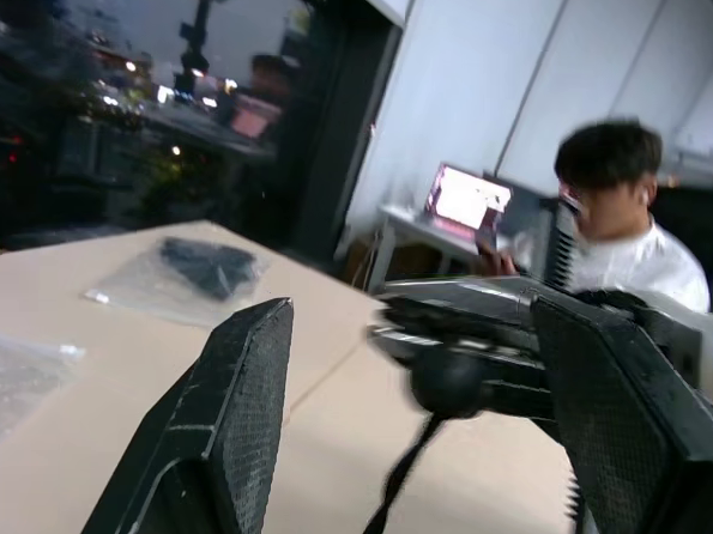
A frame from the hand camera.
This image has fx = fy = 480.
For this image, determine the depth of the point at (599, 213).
Estimated at 90 cm.
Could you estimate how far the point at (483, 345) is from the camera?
Estimated at 13 cm.
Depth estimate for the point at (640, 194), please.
Estimated at 89 cm.
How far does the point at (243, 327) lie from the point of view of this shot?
8 cm, roughly.
